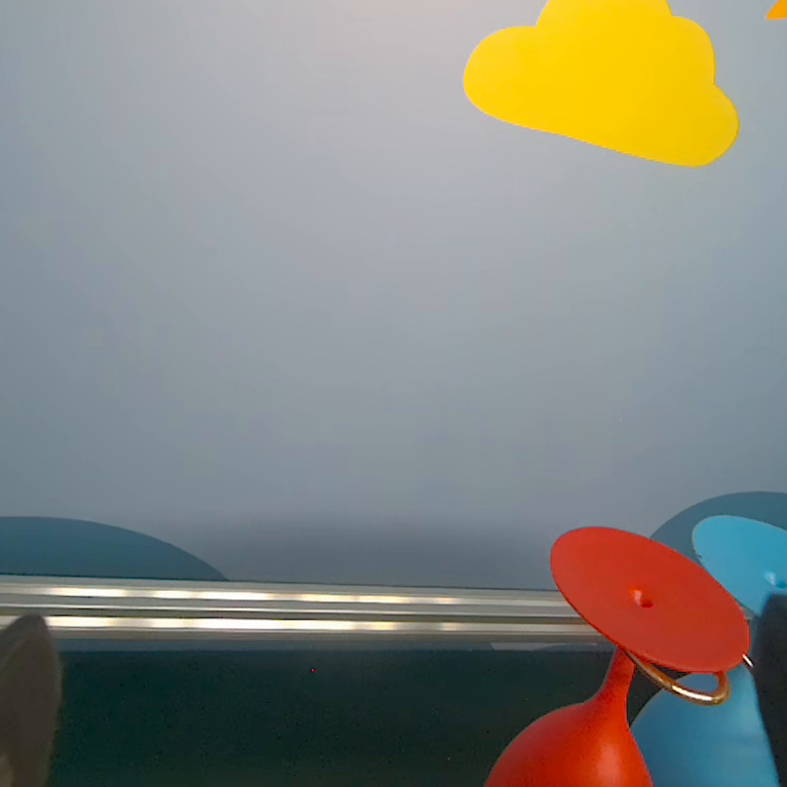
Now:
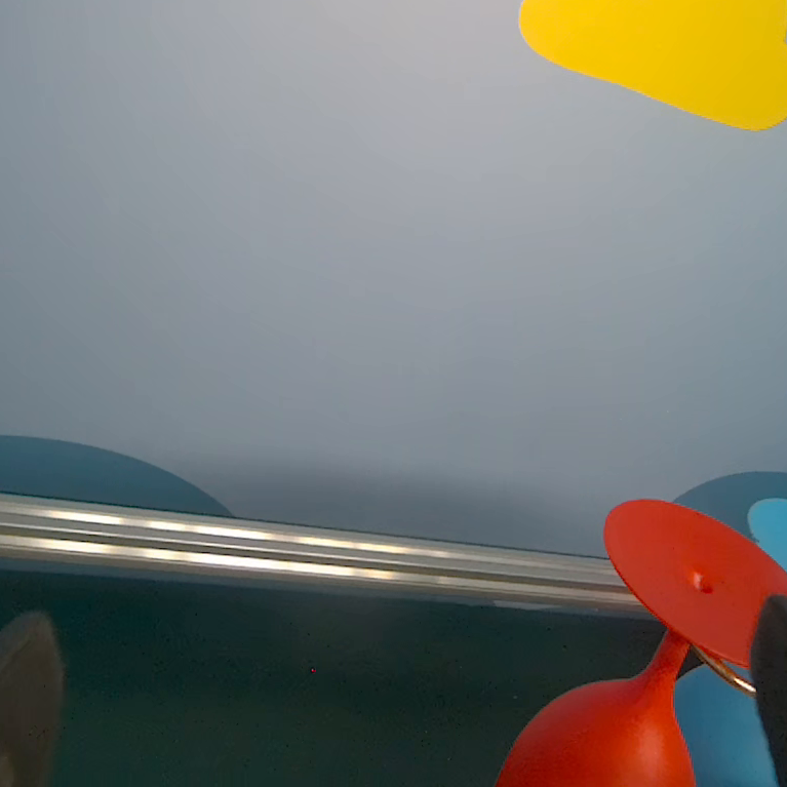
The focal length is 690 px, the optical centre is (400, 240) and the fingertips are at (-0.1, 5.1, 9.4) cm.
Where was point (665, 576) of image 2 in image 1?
[608, 595]
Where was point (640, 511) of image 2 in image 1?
[583, 537]
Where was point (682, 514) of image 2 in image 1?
[624, 537]
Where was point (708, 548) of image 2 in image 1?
[647, 566]
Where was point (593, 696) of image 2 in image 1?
[557, 721]
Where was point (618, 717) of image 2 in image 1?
[576, 738]
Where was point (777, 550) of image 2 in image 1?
[714, 564]
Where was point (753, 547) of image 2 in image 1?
[691, 562]
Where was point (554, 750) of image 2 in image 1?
[522, 778]
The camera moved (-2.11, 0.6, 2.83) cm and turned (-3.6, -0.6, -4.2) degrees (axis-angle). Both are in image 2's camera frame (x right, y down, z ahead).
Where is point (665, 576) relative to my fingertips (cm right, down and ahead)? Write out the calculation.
In image 1: (608, 595)
Lens distortion: small
Without the rotation = (608, 595) rotated by (3.6, 0.6, 4.2) degrees = (585, 557)
Shift in x = 585 − 665 = -80 px
Pixels from centre = 585 − 400 = 185 px
Depth = (focal length × move right − pixels from centre × move ahead) / shift = (690 × (-2.11) − 185 × 2.83) / (-80) = (-1455.9 − 523.55) / (-80) = -1979.45 / (-80) = 24.7 cm
Right of the camera ≈ 9.5 cm
Down from the camera ≈ 11.2 cm
From the fingertips = (right, down, depth) − fingertips = (9.5, 11.2, 24.7) − (-0.1, 5.1, 9.4) = (9.6, 6.1, 15.3) cm
Is that point where the fingertips would close? no
